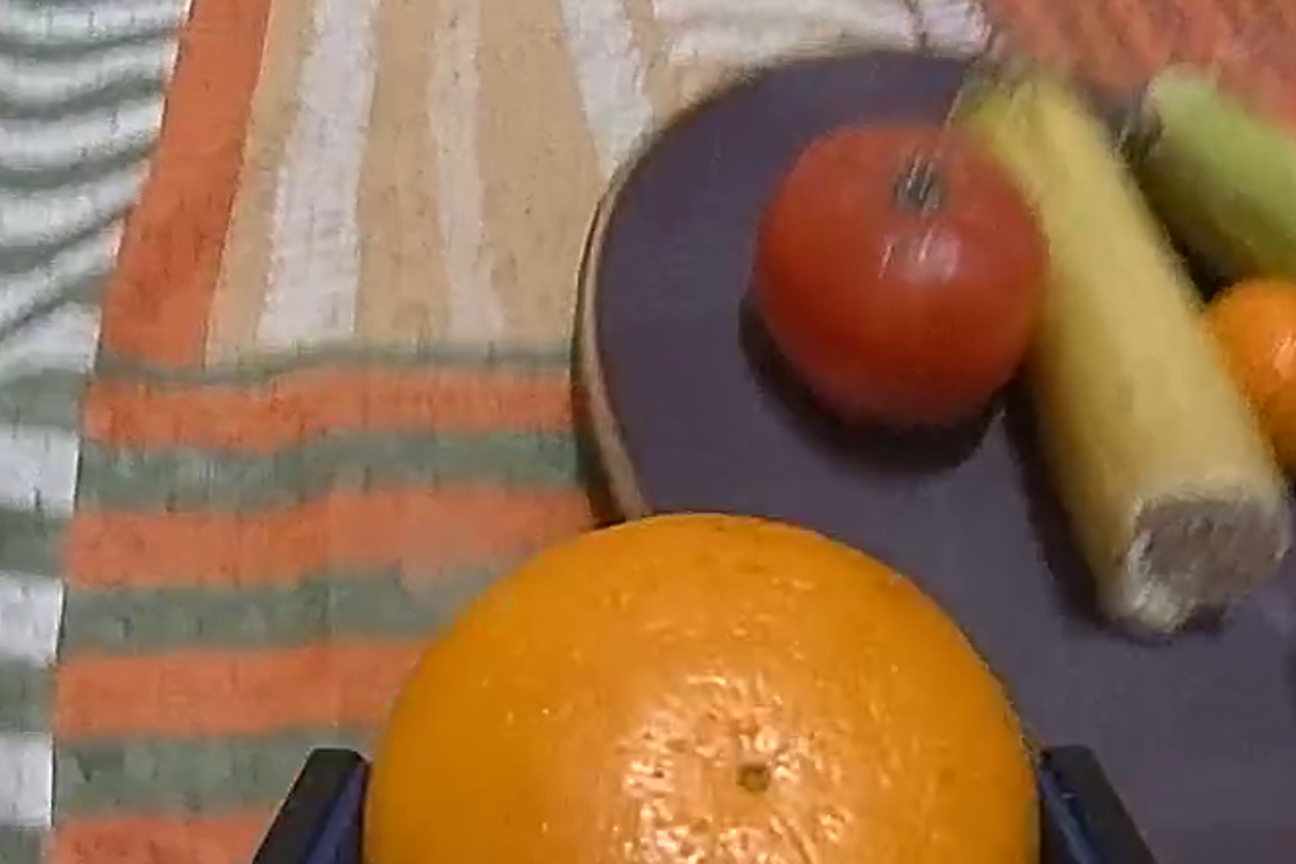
[request] Which direction would be a mistaken instruction for sliding from the small orange at pixel (1285, 369) over to the tomato at pixel (894, 271) in this image, left or right?
[reply] right
[request] To check whether a tray fits between them, you run a ruler from the tomato at pixel (894, 271) toward the small orange at pixel (1285, 369). Which way in the picture does it point, left or right?
[reply] right
